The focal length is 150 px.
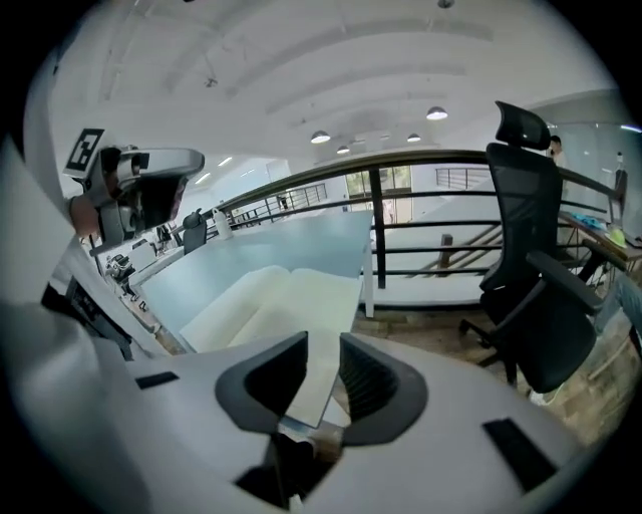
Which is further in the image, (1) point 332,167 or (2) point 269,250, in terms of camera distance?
(1) point 332,167

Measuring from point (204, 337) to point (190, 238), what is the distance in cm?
162.5

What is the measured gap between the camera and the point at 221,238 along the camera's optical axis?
35.40 inches

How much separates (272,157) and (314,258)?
490.3 cm

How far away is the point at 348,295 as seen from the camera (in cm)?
22.6

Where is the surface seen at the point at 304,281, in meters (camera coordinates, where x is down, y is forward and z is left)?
(0.043, 0.272, 0.034)

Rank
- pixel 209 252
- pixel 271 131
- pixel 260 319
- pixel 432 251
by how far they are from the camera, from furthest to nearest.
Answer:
1. pixel 271 131
2. pixel 432 251
3. pixel 209 252
4. pixel 260 319

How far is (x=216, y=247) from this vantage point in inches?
30.97

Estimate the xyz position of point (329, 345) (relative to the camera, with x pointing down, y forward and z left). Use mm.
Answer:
(100, 159, -7)

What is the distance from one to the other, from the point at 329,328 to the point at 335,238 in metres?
0.339

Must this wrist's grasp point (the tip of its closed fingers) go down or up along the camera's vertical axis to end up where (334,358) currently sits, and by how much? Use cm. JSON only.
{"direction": "down", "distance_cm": 5.5}

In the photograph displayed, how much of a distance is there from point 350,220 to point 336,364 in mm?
576

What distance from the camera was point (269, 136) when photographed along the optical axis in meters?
3.599

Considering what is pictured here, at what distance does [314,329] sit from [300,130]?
651.8cm

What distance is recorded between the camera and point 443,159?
0.574 m

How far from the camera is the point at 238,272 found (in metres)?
0.403

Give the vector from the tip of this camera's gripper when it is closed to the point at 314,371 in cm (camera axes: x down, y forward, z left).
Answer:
(6.4, 2.7, 0.2)

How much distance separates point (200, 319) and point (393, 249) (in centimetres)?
103.0

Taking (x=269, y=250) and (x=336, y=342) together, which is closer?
(x=336, y=342)

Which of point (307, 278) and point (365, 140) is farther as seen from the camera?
point (365, 140)

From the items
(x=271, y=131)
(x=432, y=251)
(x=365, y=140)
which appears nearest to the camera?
(x=432, y=251)

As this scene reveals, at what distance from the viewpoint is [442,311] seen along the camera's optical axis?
3.054 ft

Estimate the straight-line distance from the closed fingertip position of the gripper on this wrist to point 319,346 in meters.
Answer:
0.072

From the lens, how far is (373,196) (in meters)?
0.801

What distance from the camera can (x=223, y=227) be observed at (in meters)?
0.871

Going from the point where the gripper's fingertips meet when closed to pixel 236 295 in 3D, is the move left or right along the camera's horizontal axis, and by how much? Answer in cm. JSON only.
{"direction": "left", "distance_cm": 17.0}

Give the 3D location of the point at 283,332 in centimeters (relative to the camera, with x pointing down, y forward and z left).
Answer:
(9.8, 18.2, 5.2)
